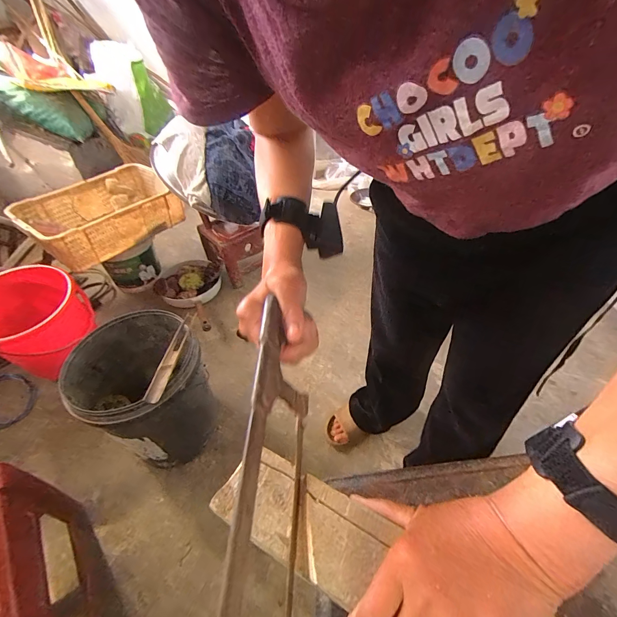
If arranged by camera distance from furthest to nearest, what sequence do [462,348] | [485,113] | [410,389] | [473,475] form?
[410,389]
[462,348]
[473,475]
[485,113]

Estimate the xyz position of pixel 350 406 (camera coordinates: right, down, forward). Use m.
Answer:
(0.128, 0.303, 0.983)

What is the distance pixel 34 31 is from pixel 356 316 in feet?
7.576

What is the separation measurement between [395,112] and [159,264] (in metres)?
1.466

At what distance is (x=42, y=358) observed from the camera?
98.3 cm

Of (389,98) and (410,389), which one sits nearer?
(389,98)

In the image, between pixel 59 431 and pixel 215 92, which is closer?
pixel 215 92

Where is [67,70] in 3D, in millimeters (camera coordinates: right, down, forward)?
(-1319, -1295, 1688)

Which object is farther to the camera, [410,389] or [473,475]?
[410,389]

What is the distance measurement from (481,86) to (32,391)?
143.0 centimetres

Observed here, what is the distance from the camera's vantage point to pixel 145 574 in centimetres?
73.6

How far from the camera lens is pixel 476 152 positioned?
0.640 feet

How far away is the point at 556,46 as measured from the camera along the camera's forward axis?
14.1 centimetres

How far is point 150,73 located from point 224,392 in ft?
6.389

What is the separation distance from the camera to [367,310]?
1.287 m

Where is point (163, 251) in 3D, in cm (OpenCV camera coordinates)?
(-69.2, -27.1, 149.2)

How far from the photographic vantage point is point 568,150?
0.175m

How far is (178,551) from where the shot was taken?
0.769 metres

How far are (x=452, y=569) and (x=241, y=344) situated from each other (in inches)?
40.79

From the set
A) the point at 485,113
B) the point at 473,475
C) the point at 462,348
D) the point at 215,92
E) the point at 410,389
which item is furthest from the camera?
the point at 410,389

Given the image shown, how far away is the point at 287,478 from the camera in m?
0.264

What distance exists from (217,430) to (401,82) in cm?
100.8

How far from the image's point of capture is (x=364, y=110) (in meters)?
0.192
